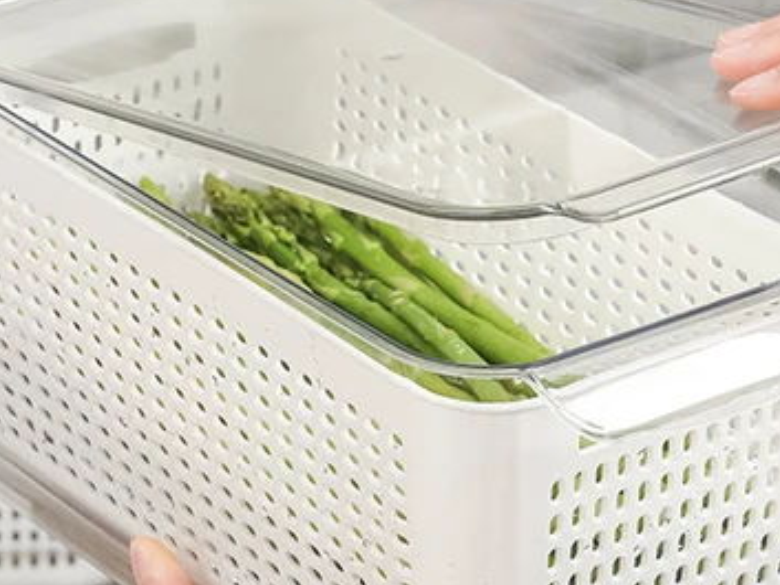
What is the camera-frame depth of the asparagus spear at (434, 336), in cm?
143.1
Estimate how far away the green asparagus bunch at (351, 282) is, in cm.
145.6
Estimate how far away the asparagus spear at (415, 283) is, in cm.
144.6
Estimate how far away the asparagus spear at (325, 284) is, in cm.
146.4
